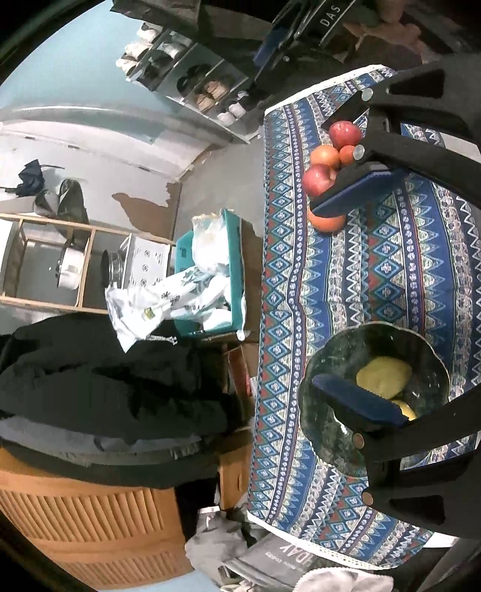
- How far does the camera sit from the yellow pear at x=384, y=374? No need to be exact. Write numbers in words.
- Twenty-four centimetres.
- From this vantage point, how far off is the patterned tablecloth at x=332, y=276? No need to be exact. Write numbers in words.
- Thirty-five centimetres.
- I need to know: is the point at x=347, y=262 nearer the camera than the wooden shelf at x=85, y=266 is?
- Yes.
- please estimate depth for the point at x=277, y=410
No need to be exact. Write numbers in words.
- Forty centimetres.
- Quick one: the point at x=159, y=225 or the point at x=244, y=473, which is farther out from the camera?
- The point at x=159, y=225.
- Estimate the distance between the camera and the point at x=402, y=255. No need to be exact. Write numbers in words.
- Twenty-seven centimetres.
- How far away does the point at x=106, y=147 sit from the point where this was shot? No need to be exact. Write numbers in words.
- One hundred twenty-one centimetres.
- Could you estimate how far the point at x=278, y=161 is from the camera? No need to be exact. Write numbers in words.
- Forty-seven centimetres.
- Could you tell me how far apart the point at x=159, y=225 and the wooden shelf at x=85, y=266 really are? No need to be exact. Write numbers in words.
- One hundred fourteen centimetres.
